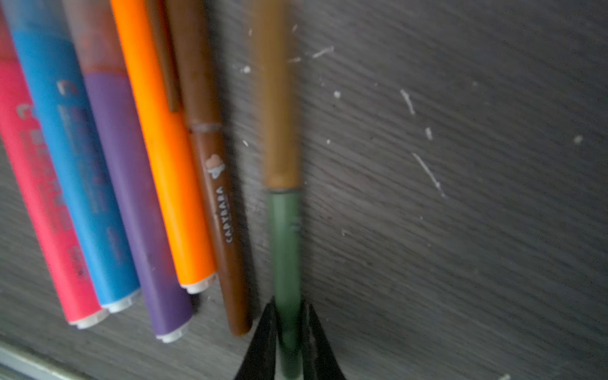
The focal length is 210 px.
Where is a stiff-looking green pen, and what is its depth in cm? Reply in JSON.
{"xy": [271, 34], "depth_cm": 7.4}
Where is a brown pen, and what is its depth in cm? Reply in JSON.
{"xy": [186, 16], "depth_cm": 6.6}
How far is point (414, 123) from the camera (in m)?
0.078
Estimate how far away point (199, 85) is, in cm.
6.9
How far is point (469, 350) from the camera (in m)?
0.094
